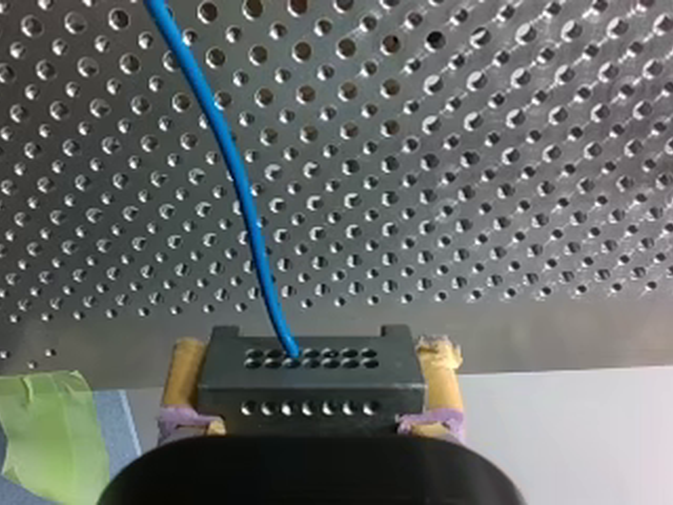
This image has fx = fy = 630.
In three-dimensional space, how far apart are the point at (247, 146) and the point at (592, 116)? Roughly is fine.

Approximately 17 centimeters.

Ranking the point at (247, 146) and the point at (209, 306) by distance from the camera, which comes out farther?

The point at (209, 306).

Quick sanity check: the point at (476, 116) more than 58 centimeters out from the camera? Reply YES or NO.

NO.

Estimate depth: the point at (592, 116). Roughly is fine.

Approximately 31 centimeters.

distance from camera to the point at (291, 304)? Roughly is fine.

Approximately 38 centimeters.

